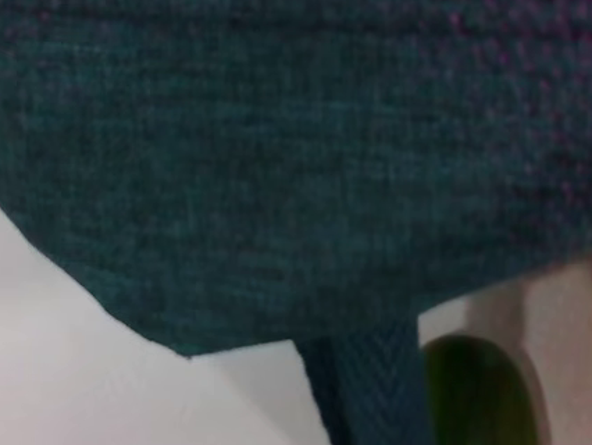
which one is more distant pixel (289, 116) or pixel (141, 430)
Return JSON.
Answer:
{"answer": "pixel (141, 430)"}
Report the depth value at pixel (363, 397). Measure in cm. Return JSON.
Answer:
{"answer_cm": 11.4}
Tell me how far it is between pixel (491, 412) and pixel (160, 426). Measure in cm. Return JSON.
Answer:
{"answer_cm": 8.9}
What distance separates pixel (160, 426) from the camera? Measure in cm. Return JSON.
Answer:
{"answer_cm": 23.1}
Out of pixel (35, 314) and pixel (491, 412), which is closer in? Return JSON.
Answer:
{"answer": "pixel (491, 412)"}
